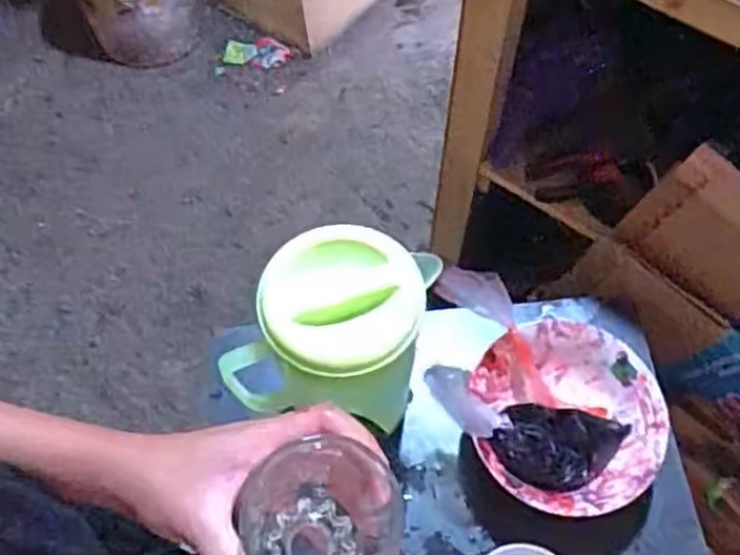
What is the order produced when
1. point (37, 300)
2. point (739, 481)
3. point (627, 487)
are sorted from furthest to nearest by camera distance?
point (37, 300), point (739, 481), point (627, 487)

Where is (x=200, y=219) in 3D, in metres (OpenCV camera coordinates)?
(-0.352, -0.125, 1.576)

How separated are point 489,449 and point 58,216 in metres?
1.233

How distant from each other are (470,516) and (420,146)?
3.522 ft

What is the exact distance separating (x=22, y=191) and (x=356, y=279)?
1.279m

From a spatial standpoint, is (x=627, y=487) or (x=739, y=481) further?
(x=739, y=481)

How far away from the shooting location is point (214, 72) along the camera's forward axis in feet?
5.350

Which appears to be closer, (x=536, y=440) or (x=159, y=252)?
(x=536, y=440)

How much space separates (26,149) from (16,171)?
0.174 ft

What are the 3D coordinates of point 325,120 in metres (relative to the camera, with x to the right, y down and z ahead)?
(-0.097, -0.346, 1.628)

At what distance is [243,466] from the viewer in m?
0.376

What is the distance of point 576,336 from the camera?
0.638 meters

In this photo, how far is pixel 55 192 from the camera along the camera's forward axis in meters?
1.570

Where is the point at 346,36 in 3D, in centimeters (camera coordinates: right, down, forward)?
(-5.6, -57.4, 174.9)

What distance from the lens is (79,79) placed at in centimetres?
163.9

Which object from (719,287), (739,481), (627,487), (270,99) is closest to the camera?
(627,487)

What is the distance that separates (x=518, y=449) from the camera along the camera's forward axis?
0.591m

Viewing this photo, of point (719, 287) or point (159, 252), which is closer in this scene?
point (719, 287)

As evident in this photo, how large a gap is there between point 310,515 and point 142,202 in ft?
4.175

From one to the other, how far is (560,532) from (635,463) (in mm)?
84

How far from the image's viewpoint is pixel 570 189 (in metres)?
0.793

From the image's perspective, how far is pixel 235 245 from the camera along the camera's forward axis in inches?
60.84

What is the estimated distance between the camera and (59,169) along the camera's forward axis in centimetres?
158.6
